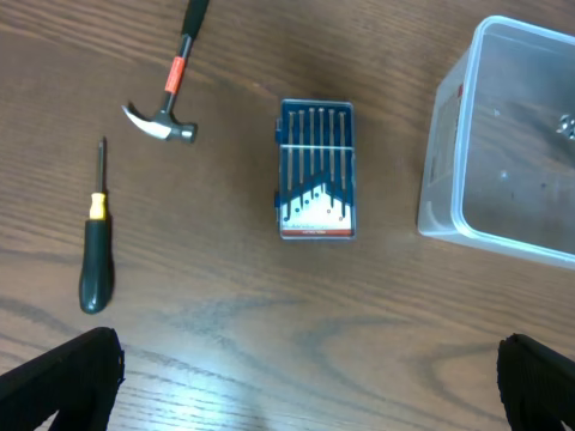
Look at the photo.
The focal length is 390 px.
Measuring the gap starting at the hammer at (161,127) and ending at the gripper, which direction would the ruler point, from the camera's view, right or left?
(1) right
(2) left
(1)

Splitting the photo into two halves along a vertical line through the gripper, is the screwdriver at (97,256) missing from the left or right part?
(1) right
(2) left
(1)

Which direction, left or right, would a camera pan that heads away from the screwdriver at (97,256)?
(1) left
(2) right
(2)

